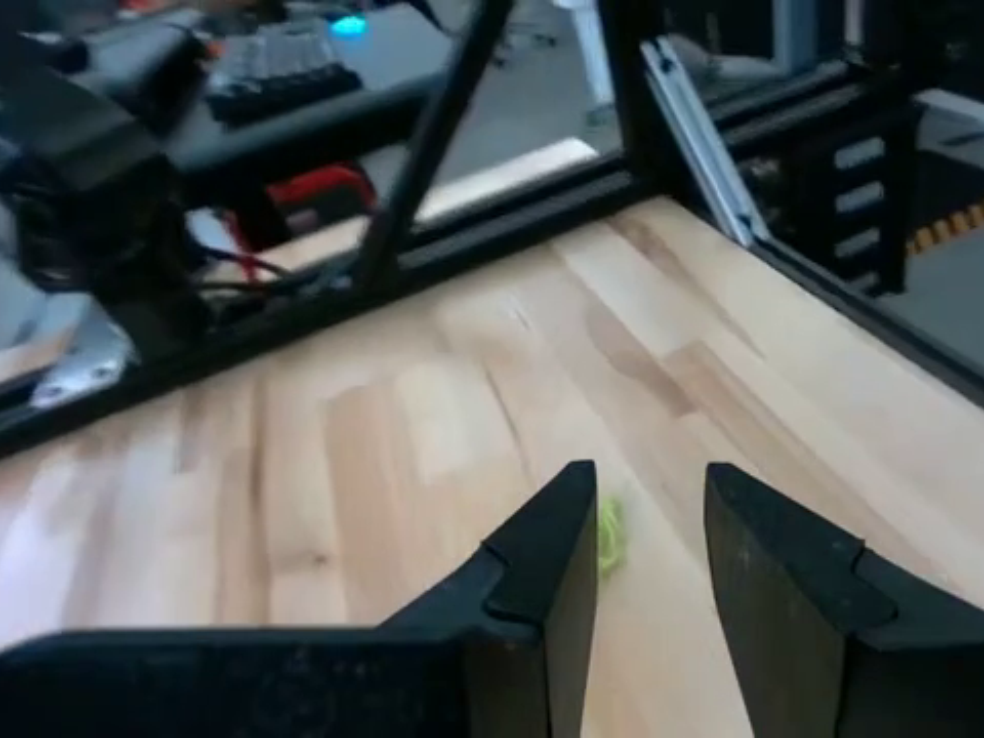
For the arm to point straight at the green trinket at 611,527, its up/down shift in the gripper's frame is 3.7 in down.
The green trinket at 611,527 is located 6.5 in from the end effector's fingertips.
